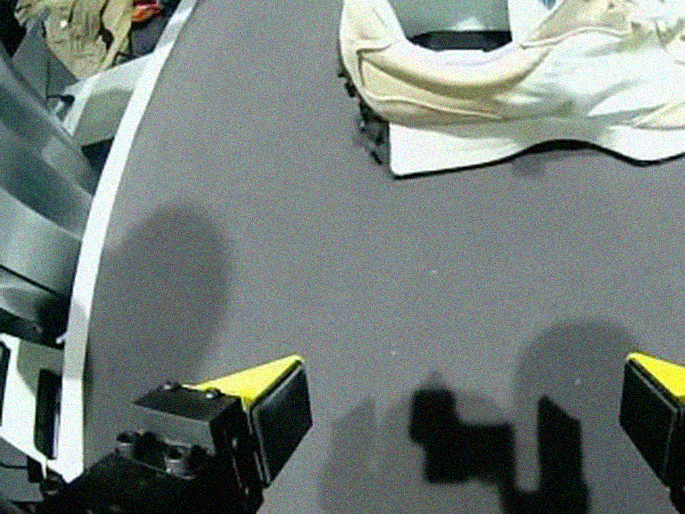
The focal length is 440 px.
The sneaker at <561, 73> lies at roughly 18cm from the camera.
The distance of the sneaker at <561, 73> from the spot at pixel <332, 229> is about 16cm.
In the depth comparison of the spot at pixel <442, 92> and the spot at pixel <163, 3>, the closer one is the spot at pixel <442, 92>.
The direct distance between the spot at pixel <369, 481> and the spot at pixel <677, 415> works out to 18cm.
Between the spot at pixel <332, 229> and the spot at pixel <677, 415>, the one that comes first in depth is the spot at pixel <677, 415>.
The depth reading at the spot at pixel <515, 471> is 19cm.
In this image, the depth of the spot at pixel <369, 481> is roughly 22cm.
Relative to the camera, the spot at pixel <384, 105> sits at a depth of 23cm.
